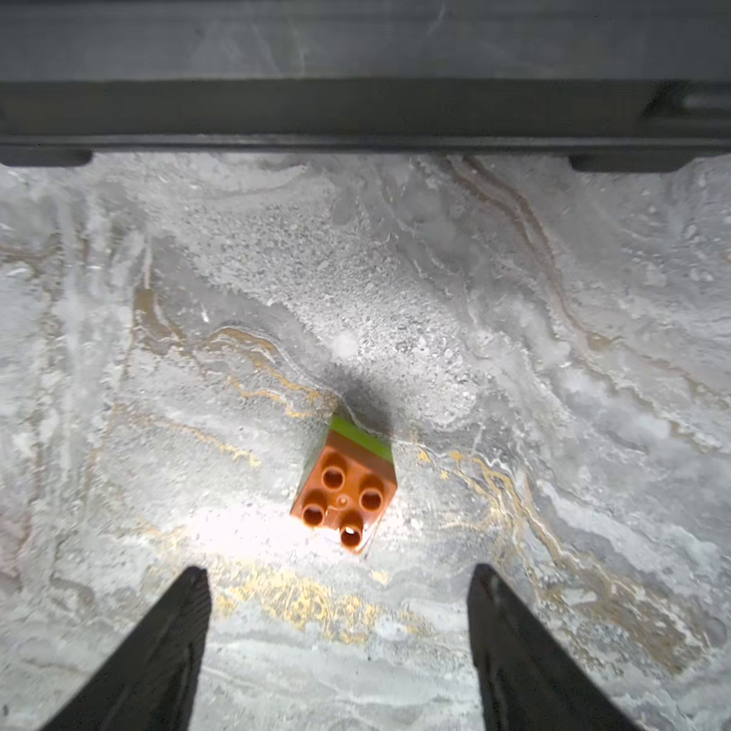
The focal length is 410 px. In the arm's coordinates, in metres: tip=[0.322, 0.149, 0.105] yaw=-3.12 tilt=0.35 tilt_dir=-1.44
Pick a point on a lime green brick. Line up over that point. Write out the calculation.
Lime green brick: pixel (340, 424)
Spot straight below the gripper: (349, 482)
Error right in the picture ~ -0.005 m
Error up in the picture ~ 0.013 m
Picture right, in the arm's axes = (cos(yaw), sin(yaw)) = (cos(-3.12), sin(-3.12)) = (-1.000, -0.022)
Picture up, in the arm's axes = (-sin(yaw), cos(yaw)) = (0.022, -1.000)
Move = error right * picture right + error up * picture up = -0.005 * (-1.000, -0.022) + 0.013 * (0.022, -1.000) = (0.005, -0.013) m
Target = tip + move = (0.322, 0.149) + (0.005, -0.013) = (0.327, 0.136) m
Distance to move = sqrt(0.005**2 + (-0.013)**2) = 0.014 m
Lined up already (within 0.02 m)? 0.014 < 0.02, so yes
